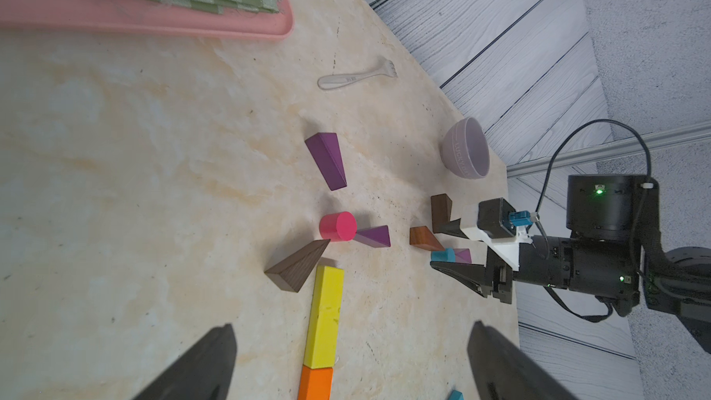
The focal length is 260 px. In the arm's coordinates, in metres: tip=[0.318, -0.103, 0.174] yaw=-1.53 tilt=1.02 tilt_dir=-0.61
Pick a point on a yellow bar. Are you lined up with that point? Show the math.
Yellow bar: pixel (329, 276)
Spot straight below the gripper: (202, 298)
Offset right in the image ≈ 0.118 m
Offset up in the image ≈ 0.011 m
Image right, in the arm's axes = (cos(yaw), sin(yaw)) = (cos(-1.53), sin(-1.53)) = (0.041, -0.999)
Image up, in the arm's axes = (-sin(yaw), cos(yaw)) = (0.999, 0.041)
Move = offset right × image right + offset up × image up = 0.118 × (0.041, -0.999) + 0.011 × (0.999, 0.041) = (0.016, -0.117) m
Target = tip + move = (0.318, -0.103) + (0.016, -0.117) = (0.334, -0.220) m
Distance to move = √(0.016² + (-0.117)²) = 0.118 m
Lined up (within 0.02 m)? 0.118 ≥ 0.02, so no
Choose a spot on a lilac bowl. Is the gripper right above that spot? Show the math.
Lilac bowl: pixel (465, 151)
Spot straight below the gripper: (202, 298)
Offset right in the image ≈ 0.386 m
Offset up in the image ≈ 0.204 m
Image right, in the arm's axes = (cos(yaw), sin(yaw)) = (cos(-1.53), sin(-1.53)) = (0.041, -0.999)
Image up, in the arm's axes = (-sin(yaw), cos(yaw)) = (0.999, 0.041)
Move = offset right × image right + offset up × image up = 0.386 × (0.041, -0.999) + 0.204 × (0.999, 0.041) = (0.220, -0.377) m
Target = tip + move = (0.318, -0.103) + (0.220, -0.377) = (0.538, -0.480) m
Distance to move = √(0.220² + (-0.377)²) = 0.436 m
Lined up (within 0.02 m)? 0.436 ≥ 0.02, so no
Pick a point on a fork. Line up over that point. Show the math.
Fork: pixel (334, 81)
Spot straight below the gripper: (202, 298)
Offset right in the image ≈ 0.128 m
Offset up in the image ≈ 0.243 m
Image right, in the arm's axes = (cos(yaw), sin(yaw)) = (cos(-1.53), sin(-1.53)) = (0.041, -0.999)
Image up, in the arm's axes = (-sin(yaw), cos(yaw)) = (0.999, 0.041)
Move = offset right × image right + offset up × image up = 0.128 × (0.041, -0.999) + 0.243 × (0.999, 0.041) = (0.248, -0.118) m
Target = tip + move = (0.318, -0.103) + (0.248, -0.118) = (0.566, -0.221) m
Distance to move = √(0.248² + (-0.118)²) = 0.275 m
Lined up already (within 0.02 m)? 0.275 ≥ 0.02, so no
